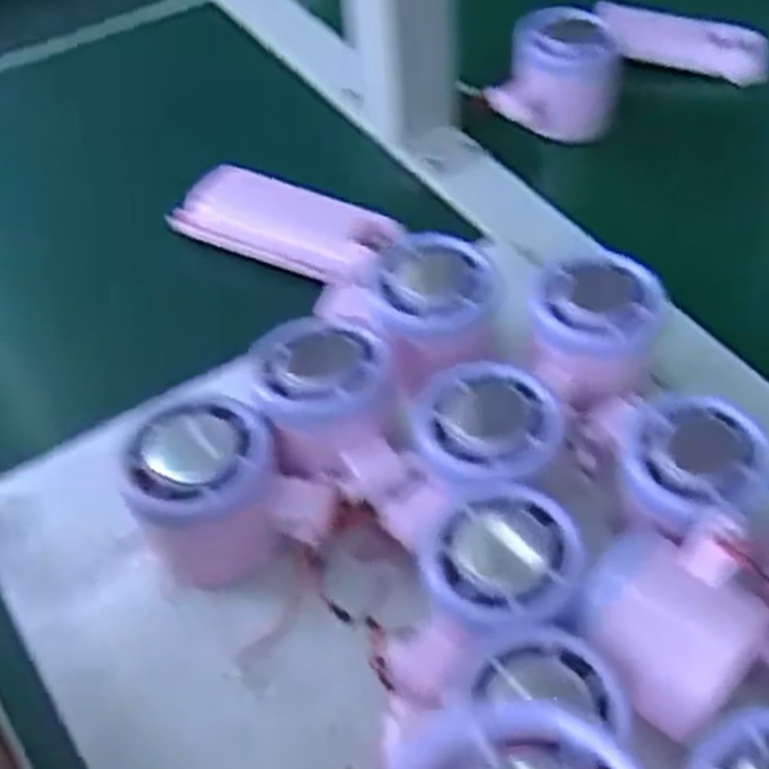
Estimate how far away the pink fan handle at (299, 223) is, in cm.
53.1
